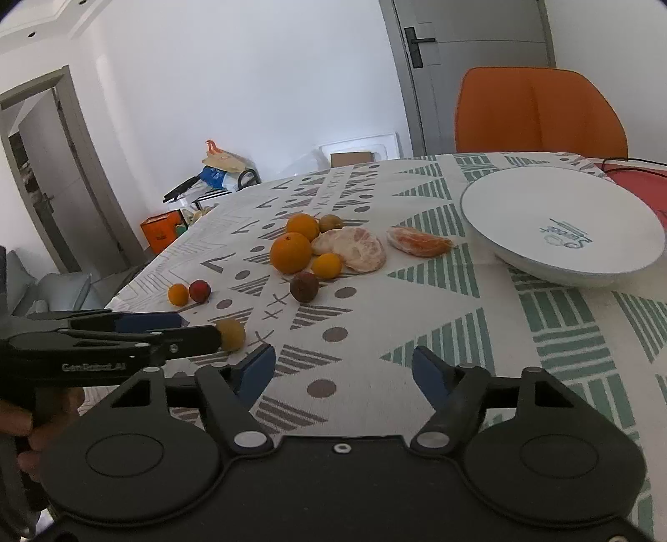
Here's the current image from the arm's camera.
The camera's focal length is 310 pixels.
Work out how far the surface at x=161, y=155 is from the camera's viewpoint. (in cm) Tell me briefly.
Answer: Around 197.3 cm.
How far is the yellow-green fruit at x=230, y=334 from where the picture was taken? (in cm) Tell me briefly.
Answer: Looks like 22.8 cm.
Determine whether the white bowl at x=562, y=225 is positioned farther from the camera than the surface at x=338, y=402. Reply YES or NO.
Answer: YES
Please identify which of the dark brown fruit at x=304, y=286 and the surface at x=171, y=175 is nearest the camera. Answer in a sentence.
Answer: I'd say the dark brown fruit at x=304, y=286.
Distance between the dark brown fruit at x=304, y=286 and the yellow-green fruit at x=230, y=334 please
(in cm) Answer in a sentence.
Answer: They're about 7.3 cm apart.
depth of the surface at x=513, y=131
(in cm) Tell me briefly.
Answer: 61.2 cm.
